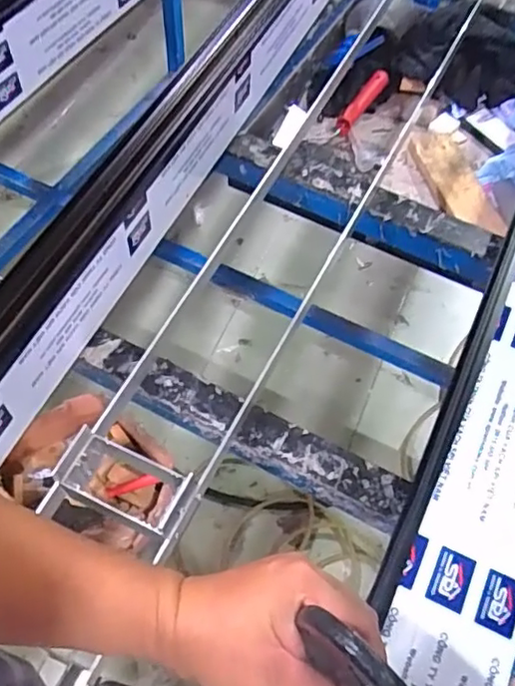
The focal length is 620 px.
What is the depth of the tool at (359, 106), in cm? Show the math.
Edge pixels: (386, 71), (336, 132)
Actual size across the line of sight ~ 11.9 cm
Apparent size = sqrt((386 - 336)**2 + (132 - 71)**2) = 79 px
Distance from the camera = focal length * actual size / apparent size = 620 * 11.9 / 79 = 93.4 cm
